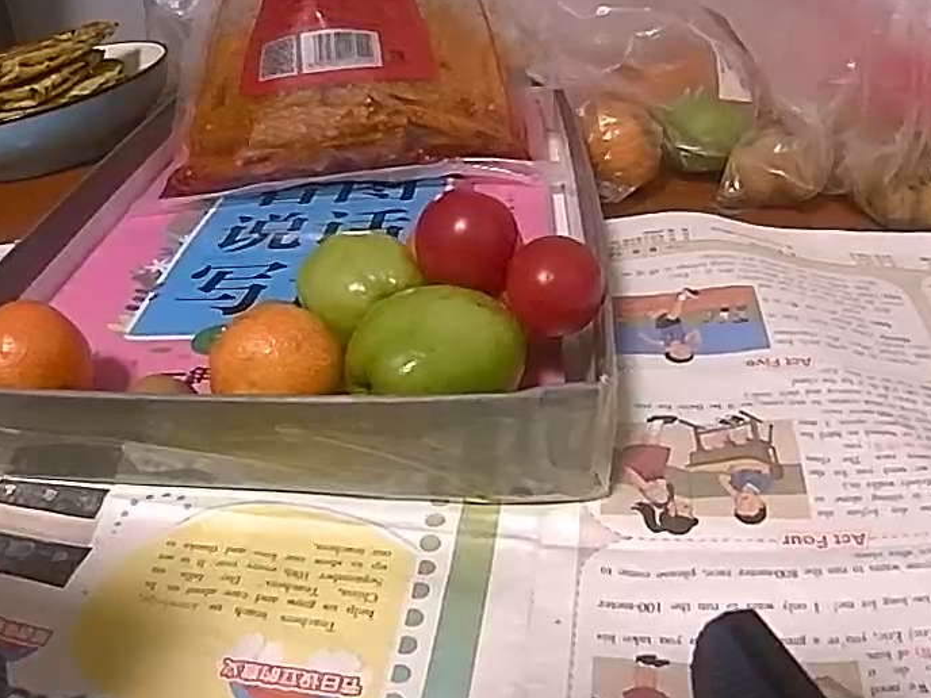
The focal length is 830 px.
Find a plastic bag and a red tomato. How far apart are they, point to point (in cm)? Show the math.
Plastic bag: pixel (344, 60), depth ≈ 37.7 cm
Red tomato: pixel (554, 280), depth ≈ 22.5 cm
Difference across the image ≈ 13.9 cm
Depth difference = 37.7 − 22.5 = 15.2 cm
Distance = √(difference across the image² + depth difference²) = √(13.9² + 15.2²) = 20.6 cm
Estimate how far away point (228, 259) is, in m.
0.351
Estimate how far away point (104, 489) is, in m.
0.256
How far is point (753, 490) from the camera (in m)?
0.219
